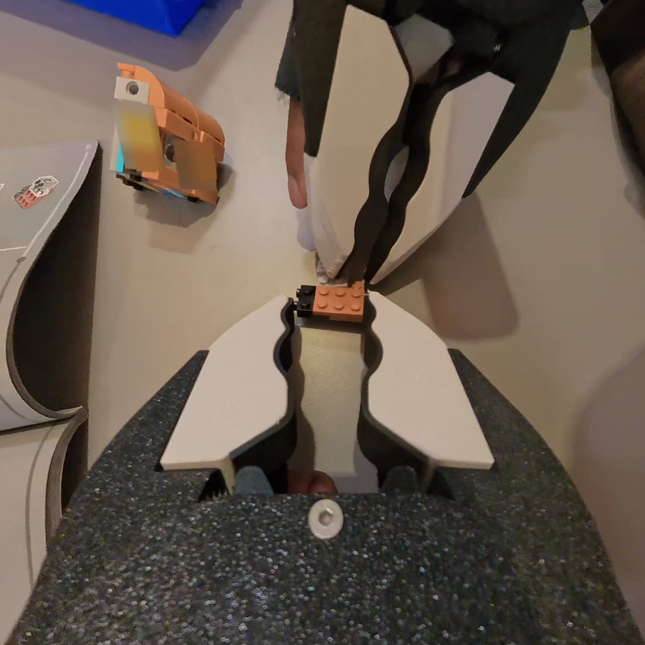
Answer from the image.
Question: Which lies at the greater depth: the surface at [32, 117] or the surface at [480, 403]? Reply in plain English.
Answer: Of the surface at [32, 117] and the surface at [480, 403], the more distant from the viewpoint is the surface at [32, 117].

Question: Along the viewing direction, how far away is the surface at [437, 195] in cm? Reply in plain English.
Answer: Looking through the camera, the surface at [437, 195] is about 12.3 cm away.

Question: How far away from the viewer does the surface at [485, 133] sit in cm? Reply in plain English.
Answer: The surface at [485, 133] lies at roughly 11.2 cm from the camera.

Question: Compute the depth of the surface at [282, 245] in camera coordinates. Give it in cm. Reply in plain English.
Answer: From the look of it, the surface at [282, 245] is 16.8 cm from the camera.

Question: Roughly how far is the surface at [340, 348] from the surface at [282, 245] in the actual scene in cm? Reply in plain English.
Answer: The actual distance between the surface at [340, 348] and the surface at [282, 245] is close to 6.8 cm.

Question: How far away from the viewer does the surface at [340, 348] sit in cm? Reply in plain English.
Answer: The depth of the surface at [340, 348] is 15.2 cm.

